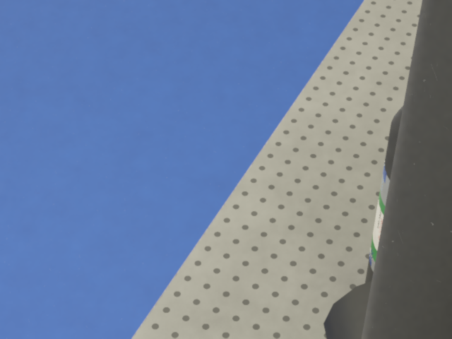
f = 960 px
What's the range from the camera to the surface at x=436, y=29 (cm)? Just the number.
Answer:
39
Tell me how far it is between the surface at x=378, y=227 and the surface at x=364, y=211. Give it in cm. Just the number.
Answer:
13
Work out how far the surface at x=378, y=227 is from the camera's viewpoint. Give it in cm. Just the number.
Answer:
75
Distance, the surface at x=416, y=282 to the surface at x=150, y=91 (cm)? Just the number.
Answer:
196
How far away does the surface at x=51, y=207 sit from the point where this was shot (cm)? Just the number.
Answer:
213
Give me the depth of the surface at x=364, y=211. Give it in cm. Just the number.
Answer:
89
Work out how far the surface at x=150, y=91 is from the camera's viewpoint. Give it in cm. Just the number.
Answer:
241
Checking: how far is the surface at x=416, y=282 from my camera right now (cm)? Just the number.
Answer:
48
